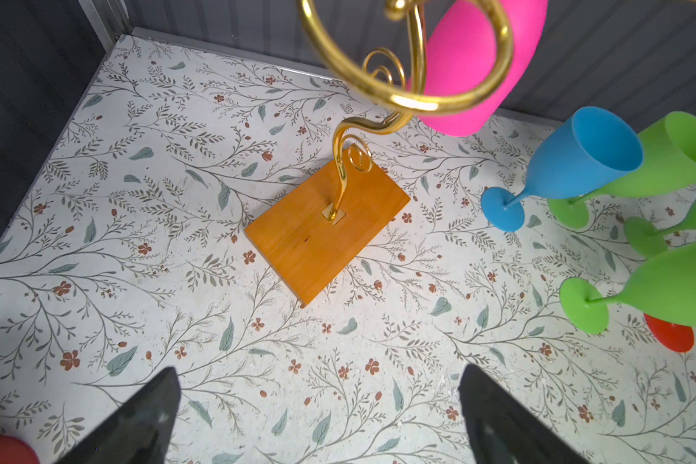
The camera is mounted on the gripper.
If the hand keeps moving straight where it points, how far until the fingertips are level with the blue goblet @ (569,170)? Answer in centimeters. 25.1
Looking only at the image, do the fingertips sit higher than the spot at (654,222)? no
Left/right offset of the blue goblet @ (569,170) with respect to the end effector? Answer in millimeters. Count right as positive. 286
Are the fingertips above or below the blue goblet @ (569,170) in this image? below
